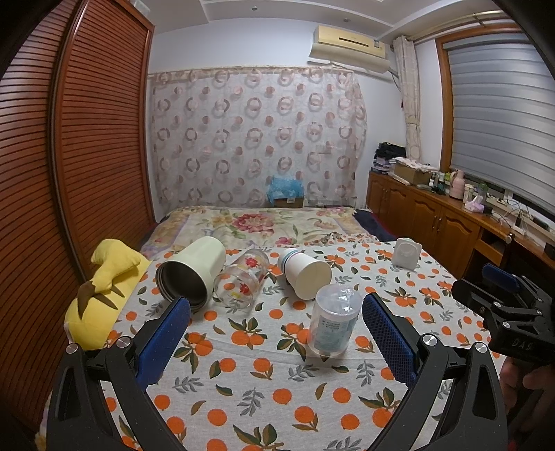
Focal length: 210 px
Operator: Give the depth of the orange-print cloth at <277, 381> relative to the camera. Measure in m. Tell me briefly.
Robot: It's roughly 0.21 meters from the lens.
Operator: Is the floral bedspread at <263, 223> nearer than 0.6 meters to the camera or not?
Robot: No
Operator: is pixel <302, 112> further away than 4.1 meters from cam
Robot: No
